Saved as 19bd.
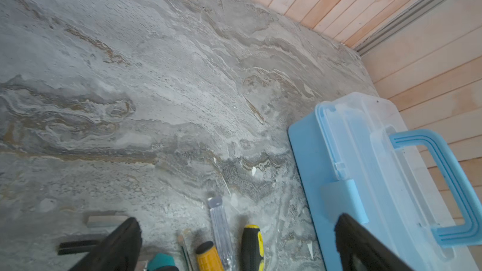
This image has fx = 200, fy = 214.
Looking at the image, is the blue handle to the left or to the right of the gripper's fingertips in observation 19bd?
right
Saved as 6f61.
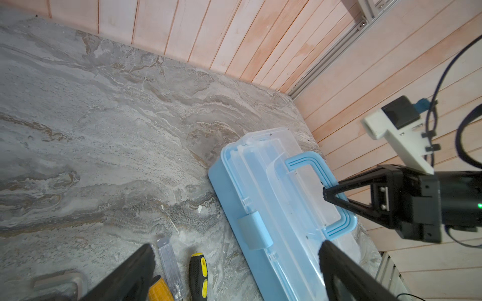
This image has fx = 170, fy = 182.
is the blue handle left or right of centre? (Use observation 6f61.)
right
